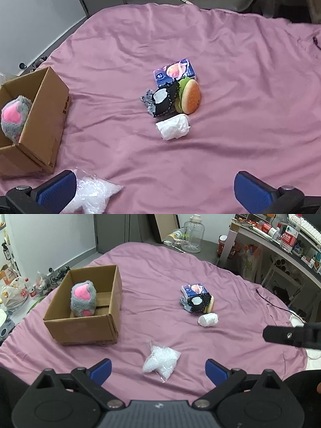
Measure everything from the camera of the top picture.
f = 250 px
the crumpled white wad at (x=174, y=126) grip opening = 4.3 centimetres.
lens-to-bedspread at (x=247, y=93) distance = 38.9 centimetres.
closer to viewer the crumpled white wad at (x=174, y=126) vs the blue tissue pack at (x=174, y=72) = The crumpled white wad.
